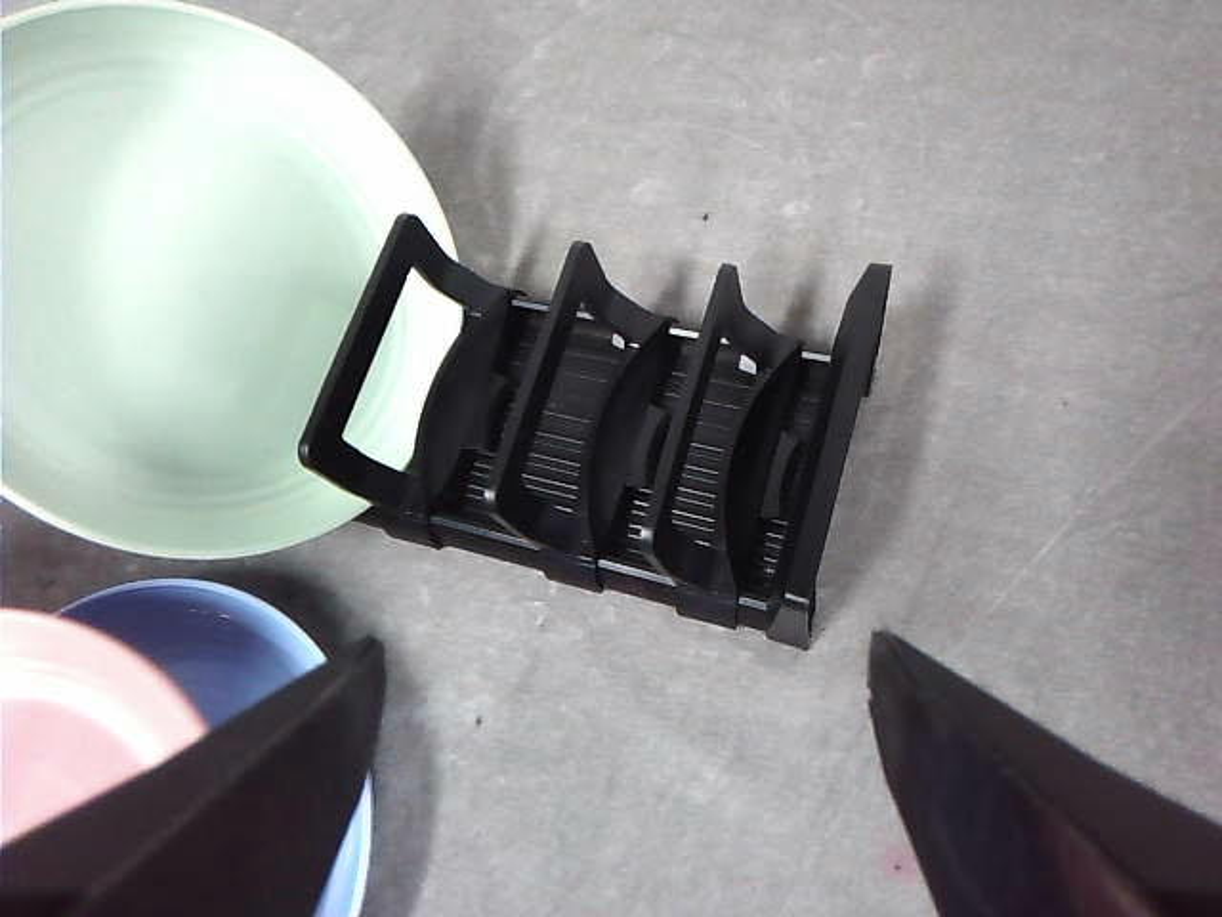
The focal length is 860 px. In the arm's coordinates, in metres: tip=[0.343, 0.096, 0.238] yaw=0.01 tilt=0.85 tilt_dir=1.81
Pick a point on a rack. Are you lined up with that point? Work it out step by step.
Rack: at (632, 449)
Spot straight below the gripper: (766, 787)
Error right in the image ≈ -0.043 m
Error up in the image ≈ 0.124 m
Image right, in the arm's axes = (cos(yaw), sin(yaw)) = (cos(0.01), sin(0.01)) = (1.000, 0.010)
Image up, in the arm's axes = (-sin(yaw), cos(yaw)) = (-0.010, 1.000)
Move = error right * image right + error up * image up = -0.043 * (1.000, 0.010) + 0.124 * (-0.010, 1.000) = (-0.044, 0.124) m
Goal = tip + move = (0.343, 0.096) + (-0.044, 0.124) = (0.299, 0.220) m
Distance to move = sqrt((-0.044)^2 + 0.124^2) = 0.132 m
Lined up (within 0.02 m)? 0.132 >= 0.02, so no
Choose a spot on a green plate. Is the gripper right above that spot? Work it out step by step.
Green plate: at (172, 268)
Spot straight below the gripper: (766, 787)
Error right in the image ≈ -0.201 m
Error up in the image ≈ 0.176 m
Image right, in the arm's axes = (cos(yaw), sin(yaw)) = (cos(0.01), sin(0.01)) = (1.000, 0.010)
Image up, in the arm's axes = (-sin(yaw), cos(yaw)) = (-0.010, 1.000)
Move = error right * image right + error up * image up = -0.201 * (1.000, 0.010) + 0.176 * (-0.010, 1.000) = (-0.203, 0.174) m
Goal = tip + move = (0.343, 0.096) + (-0.203, 0.174) = (0.140, 0.270) m
Distance to move = sqrt((-0.203)^2 + 0.174^2) = 0.267 m
Lined up (within 0.02 m)? 0.267 >= 0.02, so no
